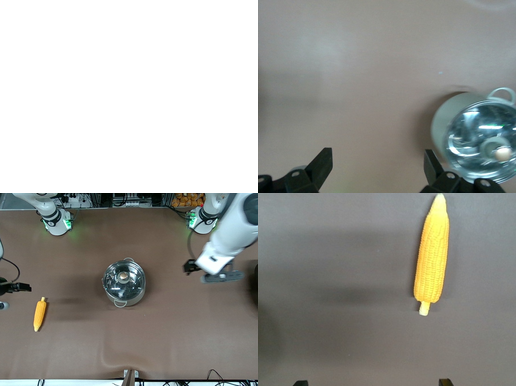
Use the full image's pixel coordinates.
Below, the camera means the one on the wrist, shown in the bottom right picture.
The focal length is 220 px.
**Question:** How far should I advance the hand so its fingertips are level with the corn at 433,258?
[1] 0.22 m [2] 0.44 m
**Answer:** [1] 0.22 m

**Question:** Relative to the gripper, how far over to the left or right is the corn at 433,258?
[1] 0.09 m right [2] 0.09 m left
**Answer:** [1] 0.09 m right

